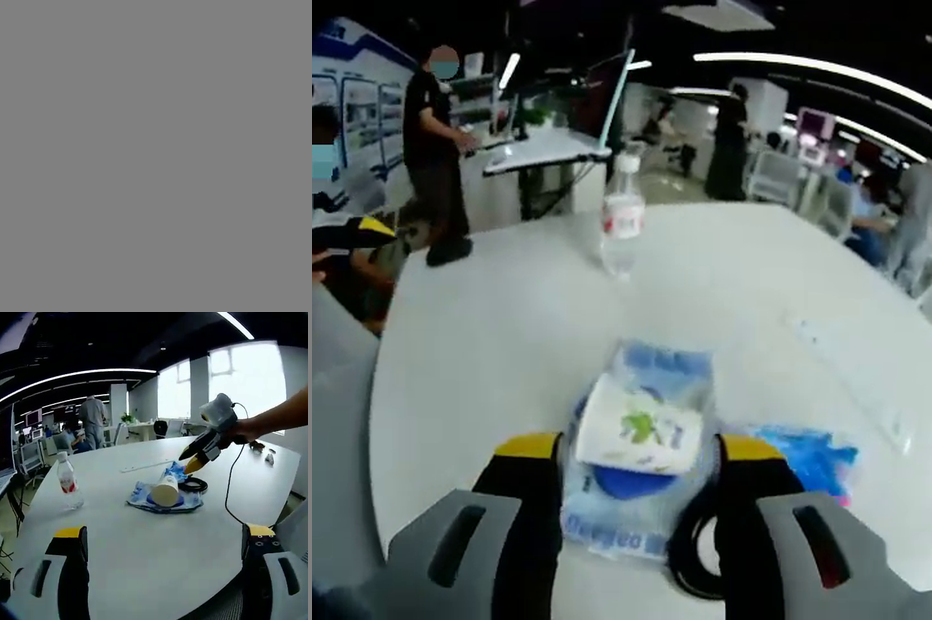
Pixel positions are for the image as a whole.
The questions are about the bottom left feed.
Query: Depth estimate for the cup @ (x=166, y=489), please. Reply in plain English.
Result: Depth: 33.9 centimetres.
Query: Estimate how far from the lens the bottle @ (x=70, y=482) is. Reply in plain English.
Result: I'd say 33.0 centimetres.
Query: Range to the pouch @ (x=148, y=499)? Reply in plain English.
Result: That's 39.2 centimetres.
